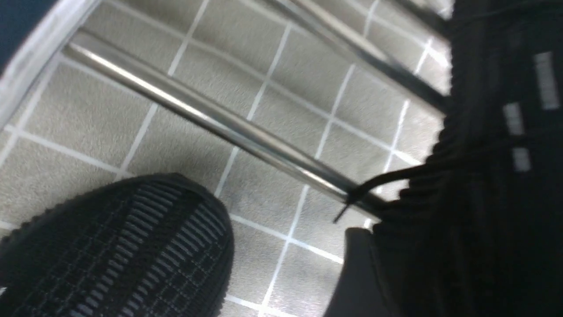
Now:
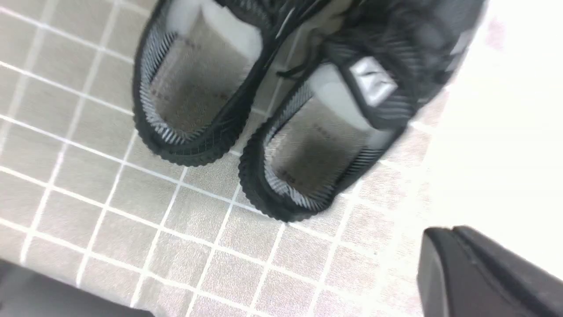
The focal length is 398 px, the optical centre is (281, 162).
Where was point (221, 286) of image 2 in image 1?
out of view
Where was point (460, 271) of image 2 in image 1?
on the gripper
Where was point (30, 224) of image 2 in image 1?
out of view
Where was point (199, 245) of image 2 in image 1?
out of view
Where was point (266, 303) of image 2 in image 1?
out of view
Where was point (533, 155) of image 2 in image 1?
out of view
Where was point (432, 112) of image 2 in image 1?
out of view
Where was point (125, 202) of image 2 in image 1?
out of view
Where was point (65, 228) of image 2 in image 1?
out of view
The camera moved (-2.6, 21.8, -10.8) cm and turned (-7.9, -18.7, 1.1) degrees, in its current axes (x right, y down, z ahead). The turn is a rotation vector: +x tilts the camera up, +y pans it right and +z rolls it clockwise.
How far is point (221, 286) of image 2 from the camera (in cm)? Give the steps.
Match in image 1: out of view, so can't triangulate
Depth by eye ≈ 33.5 cm
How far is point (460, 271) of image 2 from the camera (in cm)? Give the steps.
Match in image 1: it moves with the camera, so can't triangulate
Depth by eye ≈ 9.4 cm
